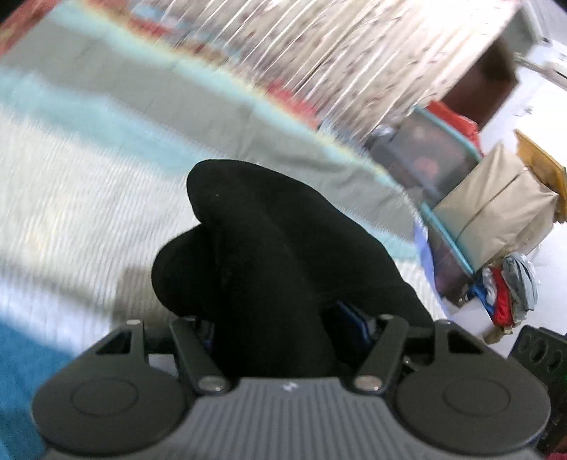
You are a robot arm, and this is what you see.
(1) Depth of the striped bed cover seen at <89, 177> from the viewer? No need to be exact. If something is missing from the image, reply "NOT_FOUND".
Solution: 27 cm
